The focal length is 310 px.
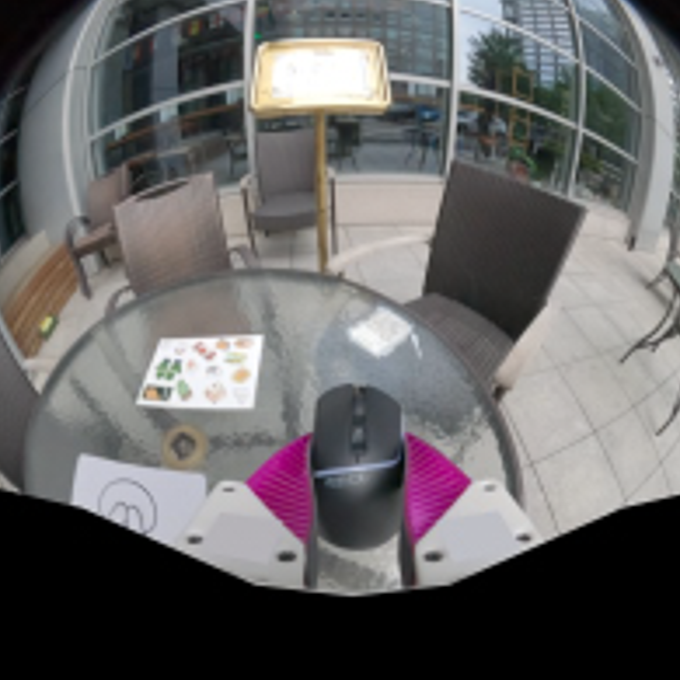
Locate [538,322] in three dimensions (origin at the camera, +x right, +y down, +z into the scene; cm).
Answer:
(52.2, -3.8, 68.1)

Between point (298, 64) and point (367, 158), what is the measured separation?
2.164 meters

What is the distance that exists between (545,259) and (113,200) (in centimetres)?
318.4

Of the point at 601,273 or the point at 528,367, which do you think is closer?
the point at 528,367

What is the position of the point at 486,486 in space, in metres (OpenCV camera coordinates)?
(0.053, 0.056, 0.094)

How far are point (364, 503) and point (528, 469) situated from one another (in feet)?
4.282

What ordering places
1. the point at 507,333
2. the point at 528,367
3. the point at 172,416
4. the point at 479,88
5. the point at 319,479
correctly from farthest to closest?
the point at 479,88
the point at 528,367
the point at 507,333
the point at 172,416
the point at 319,479

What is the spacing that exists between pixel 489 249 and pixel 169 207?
1300mm

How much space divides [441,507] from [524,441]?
4.527ft

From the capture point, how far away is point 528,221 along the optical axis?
79.5 cm

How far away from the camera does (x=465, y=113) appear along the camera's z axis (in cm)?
215.4

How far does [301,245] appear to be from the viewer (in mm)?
2423

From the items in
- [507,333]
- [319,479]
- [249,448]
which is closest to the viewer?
[319,479]

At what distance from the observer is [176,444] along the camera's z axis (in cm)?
37.3

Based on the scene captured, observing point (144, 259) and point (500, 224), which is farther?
point (144, 259)

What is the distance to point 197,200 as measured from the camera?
112.5cm

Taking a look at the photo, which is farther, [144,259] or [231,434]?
[144,259]

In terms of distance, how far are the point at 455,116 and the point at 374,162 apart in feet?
3.051

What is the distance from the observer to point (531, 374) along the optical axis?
1.414 meters

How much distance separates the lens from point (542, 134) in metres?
2.241

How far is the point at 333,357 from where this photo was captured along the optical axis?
495 millimetres

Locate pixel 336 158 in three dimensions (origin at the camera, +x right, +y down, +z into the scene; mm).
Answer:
(-49, -1730, 2561)

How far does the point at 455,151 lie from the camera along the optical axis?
2.413 meters
